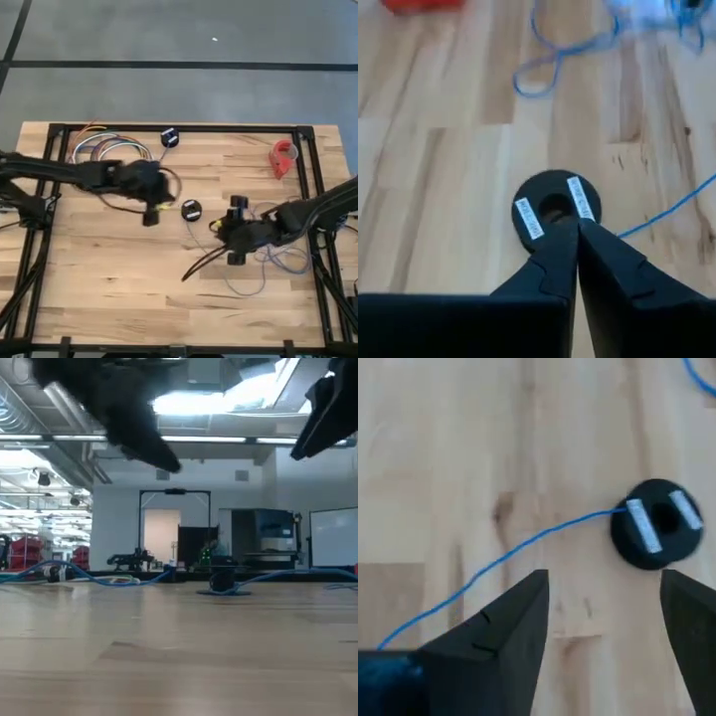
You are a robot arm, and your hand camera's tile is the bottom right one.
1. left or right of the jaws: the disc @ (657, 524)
right
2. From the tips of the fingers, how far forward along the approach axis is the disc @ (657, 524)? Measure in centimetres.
15.7 cm
